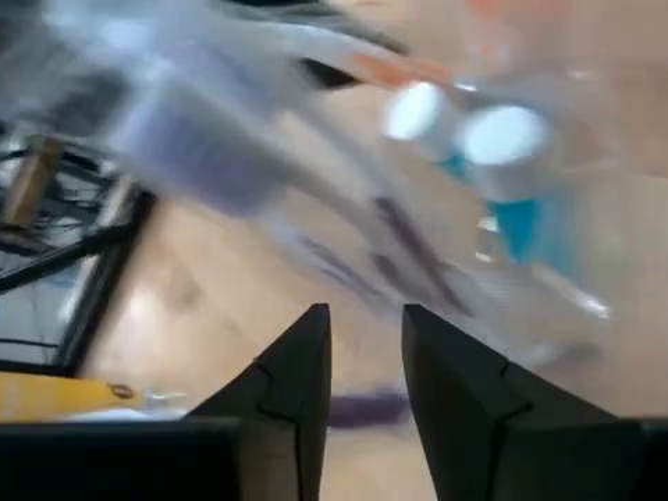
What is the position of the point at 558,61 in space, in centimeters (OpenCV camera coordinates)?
(11.5, -9.6, 23.0)

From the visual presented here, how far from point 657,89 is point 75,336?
2.171 ft

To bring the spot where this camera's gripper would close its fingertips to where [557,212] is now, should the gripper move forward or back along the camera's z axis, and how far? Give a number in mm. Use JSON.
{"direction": "forward", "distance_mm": 98}

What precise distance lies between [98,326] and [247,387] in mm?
616

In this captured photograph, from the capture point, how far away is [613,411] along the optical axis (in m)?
0.17

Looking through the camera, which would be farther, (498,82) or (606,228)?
(498,82)

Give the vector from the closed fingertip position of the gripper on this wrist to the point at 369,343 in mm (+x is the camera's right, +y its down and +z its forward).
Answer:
(11, 36, 154)

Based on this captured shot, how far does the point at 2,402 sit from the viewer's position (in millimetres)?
324

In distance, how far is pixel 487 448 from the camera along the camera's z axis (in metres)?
0.06

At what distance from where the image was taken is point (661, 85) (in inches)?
7.56

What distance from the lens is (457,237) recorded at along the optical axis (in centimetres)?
24.2

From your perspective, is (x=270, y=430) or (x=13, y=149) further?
(x=13, y=149)

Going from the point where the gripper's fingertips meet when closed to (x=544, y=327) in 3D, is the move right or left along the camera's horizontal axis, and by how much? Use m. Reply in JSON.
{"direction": "right", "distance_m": 0.082}

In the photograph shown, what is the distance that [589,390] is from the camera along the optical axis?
0.18 meters

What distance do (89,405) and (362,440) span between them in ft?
0.81

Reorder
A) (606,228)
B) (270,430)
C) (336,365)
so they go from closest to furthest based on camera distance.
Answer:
1. (270,430)
2. (606,228)
3. (336,365)

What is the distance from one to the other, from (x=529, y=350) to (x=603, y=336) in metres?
0.03

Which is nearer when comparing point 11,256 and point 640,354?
point 640,354

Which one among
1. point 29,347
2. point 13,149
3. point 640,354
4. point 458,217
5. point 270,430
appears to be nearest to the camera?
point 270,430

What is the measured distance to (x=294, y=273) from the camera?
333 millimetres

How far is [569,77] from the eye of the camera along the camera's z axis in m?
0.22

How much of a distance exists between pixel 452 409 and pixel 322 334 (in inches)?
1.04

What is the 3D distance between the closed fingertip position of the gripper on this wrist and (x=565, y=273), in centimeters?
12.7

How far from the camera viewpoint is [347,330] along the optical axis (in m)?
0.28

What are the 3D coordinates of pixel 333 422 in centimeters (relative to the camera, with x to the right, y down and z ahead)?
(-0.1, 10.0, 26.5)

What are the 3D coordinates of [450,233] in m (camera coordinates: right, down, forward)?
(0.063, -0.010, 0.246)

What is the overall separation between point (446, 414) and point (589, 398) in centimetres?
13.0
